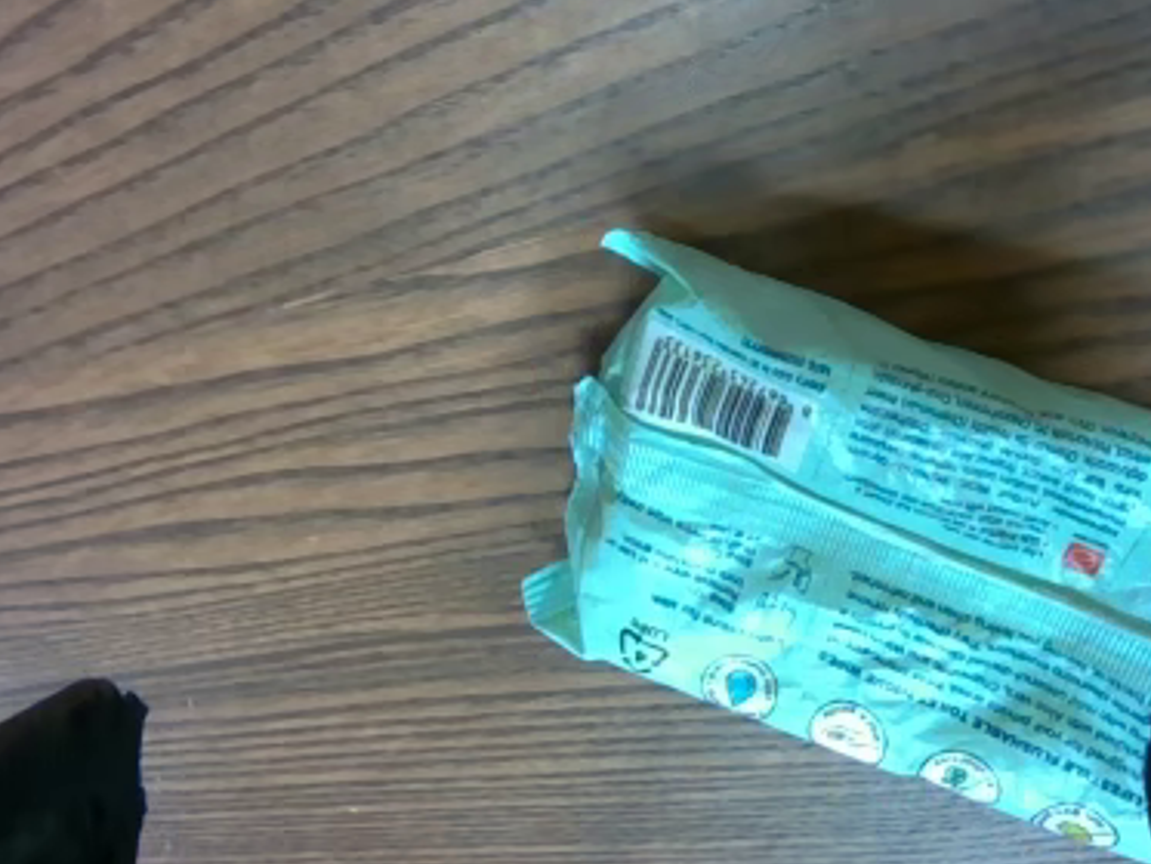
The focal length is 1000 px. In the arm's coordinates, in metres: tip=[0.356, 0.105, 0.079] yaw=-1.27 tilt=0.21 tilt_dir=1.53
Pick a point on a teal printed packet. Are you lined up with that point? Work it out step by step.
Teal printed packet: pixel (921, 550)
Where the gripper would land: (748, 470)
Gap right in the picture ≈ 0.026 m
Gap up in the picture ≈ -0.008 m
Picture right, in the arm's axes = (cos(yaw), sin(yaw)) = (cos(-1.27), sin(-1.27)) = (0.296, -0.955)
Picture up, in the arm's axes = (-sin(yaw), cos(yaw)) = (0.955, 0.296)
Move = gap right × picture right + gap up × picture up = 0.026 × (0.296, -0.955) + (-0.008) × (0.955, 0.296) = (0.000, -0.027) m
Target = tip + move = (0.356, 0.105) + (0.000, -0.027) = (0.356, 0.078) m
Distance to move = √(0.000² + (-0.027)²) = 0.027 m
Lined up (within 0.02 m)? 0.027 ≥ 0.02, so no
